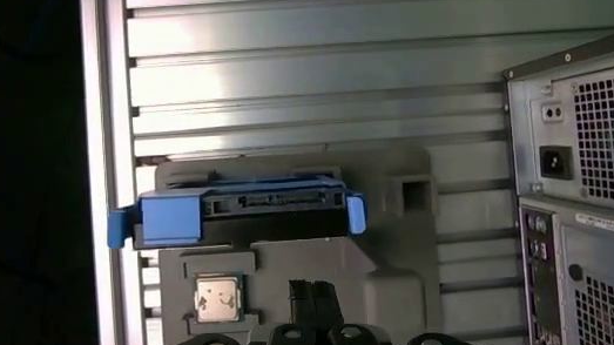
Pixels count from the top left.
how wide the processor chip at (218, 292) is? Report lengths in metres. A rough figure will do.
About 0.03 metres across.
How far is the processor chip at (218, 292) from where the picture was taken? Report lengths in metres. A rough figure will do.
0.35 metres from the camera.
